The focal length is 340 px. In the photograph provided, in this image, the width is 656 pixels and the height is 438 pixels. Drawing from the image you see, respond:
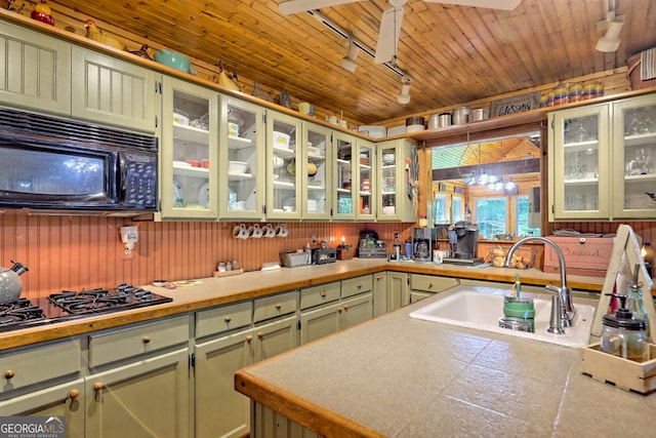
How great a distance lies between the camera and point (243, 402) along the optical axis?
2.08 meters

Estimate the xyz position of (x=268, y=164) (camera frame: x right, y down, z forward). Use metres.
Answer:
(-0.48, -0.43, 2.71)

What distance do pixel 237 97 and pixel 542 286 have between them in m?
2.70

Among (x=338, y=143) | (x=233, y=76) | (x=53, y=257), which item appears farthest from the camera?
(x=338, y=143)

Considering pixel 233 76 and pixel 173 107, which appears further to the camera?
pixel 233 76

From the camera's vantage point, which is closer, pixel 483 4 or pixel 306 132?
pixel 483 4

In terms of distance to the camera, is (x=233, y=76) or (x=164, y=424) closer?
(x=164, y=424)

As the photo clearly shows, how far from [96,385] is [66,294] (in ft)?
1.94

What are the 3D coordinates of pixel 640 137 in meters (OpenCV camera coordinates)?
(2.32, -0.60, 2.54)

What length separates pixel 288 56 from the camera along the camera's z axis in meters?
2.69

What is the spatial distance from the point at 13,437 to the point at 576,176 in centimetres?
374

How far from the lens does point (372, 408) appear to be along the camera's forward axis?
75 cm

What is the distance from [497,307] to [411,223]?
7.50ft

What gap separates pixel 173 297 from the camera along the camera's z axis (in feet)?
6.26

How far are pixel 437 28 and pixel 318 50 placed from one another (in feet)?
2.84

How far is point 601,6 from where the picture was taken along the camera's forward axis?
2074mm

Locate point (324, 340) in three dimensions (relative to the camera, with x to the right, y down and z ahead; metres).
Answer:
(-0.01, 0.42, 1.18)

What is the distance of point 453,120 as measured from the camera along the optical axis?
11.4ft

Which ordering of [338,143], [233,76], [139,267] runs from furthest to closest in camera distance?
[338,143] → [233,76] → [139,267]

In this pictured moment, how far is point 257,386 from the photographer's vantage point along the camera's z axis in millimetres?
868

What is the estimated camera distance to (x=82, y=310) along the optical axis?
1.56 m

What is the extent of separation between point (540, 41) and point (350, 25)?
1.41 metres

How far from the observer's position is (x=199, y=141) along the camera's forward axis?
233 cm
